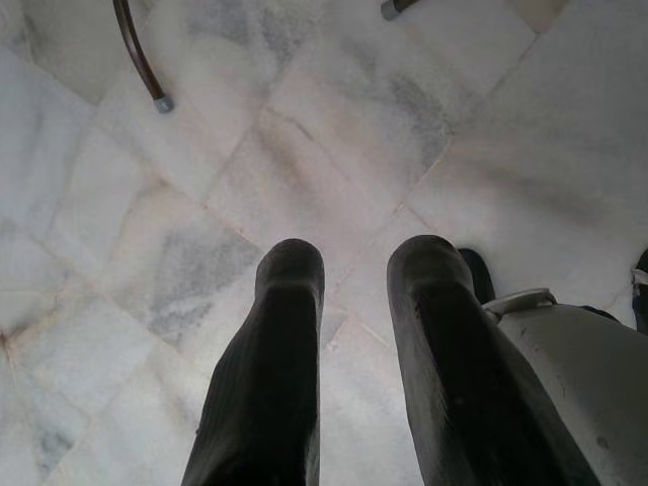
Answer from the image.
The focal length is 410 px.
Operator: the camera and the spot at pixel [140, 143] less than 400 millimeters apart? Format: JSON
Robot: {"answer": false}
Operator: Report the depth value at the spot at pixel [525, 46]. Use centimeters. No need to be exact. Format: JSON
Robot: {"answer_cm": 54}
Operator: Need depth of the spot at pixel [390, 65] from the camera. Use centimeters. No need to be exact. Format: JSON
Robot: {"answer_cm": 57}
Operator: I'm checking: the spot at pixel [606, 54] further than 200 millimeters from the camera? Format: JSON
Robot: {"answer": true}
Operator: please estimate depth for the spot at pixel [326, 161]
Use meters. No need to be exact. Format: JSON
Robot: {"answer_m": 0.60}
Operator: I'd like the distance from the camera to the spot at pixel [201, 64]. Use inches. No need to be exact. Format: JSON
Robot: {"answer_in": 25}
